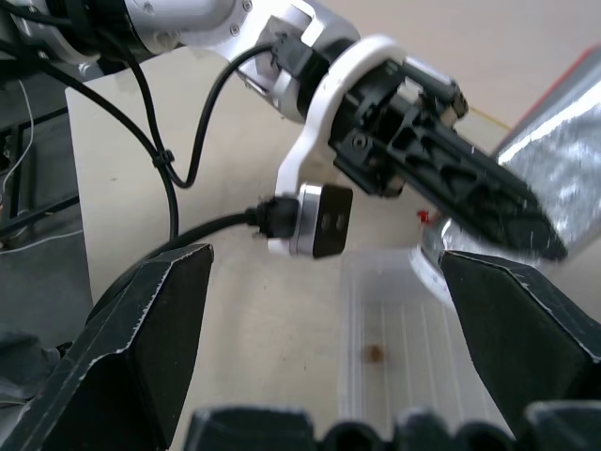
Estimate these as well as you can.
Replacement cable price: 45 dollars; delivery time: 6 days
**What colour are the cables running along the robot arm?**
Black

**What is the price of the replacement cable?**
45 dollars

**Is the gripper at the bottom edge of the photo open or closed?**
The gripper is open, with its two jaws spread apart.

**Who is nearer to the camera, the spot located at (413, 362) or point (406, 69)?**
Point (406, 69)

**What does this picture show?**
A robot arm with a black gripper and a mounted camera reaches over a pale table with a clear plastic container and a shiny silvery object, seen between the dark jaws of another gripper.

